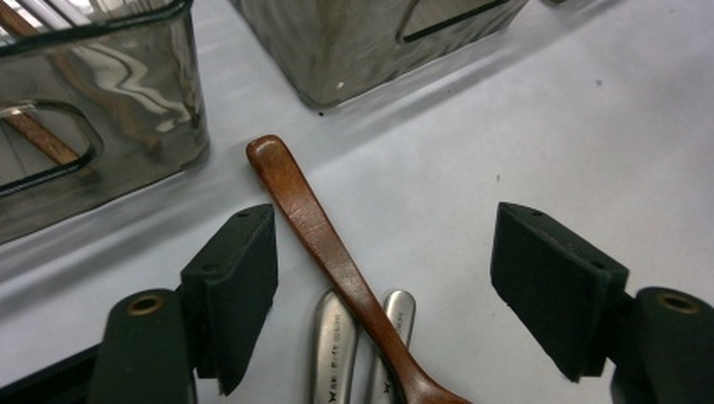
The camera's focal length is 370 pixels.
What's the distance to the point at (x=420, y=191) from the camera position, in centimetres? Around 17.0 cm.
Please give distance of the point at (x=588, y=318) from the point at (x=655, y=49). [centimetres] Looks like 28.8 cm.
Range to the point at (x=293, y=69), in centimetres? Its depth is about 16.0 cm.
